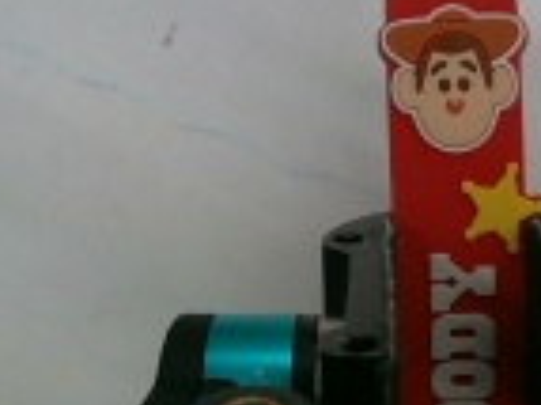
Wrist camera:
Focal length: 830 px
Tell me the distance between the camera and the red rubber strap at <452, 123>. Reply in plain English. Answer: Approximately 0.092 m.
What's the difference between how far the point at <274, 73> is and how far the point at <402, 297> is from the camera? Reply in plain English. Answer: That's about 0.046 m.
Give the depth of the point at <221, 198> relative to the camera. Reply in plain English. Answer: The depth is 0.137 m.
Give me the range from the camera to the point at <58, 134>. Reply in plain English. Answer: The depth is 0.145 m.
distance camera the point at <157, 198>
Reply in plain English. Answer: Around 0.139 m.
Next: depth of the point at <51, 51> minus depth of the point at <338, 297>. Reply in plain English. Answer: It's 0.057 m deeper.
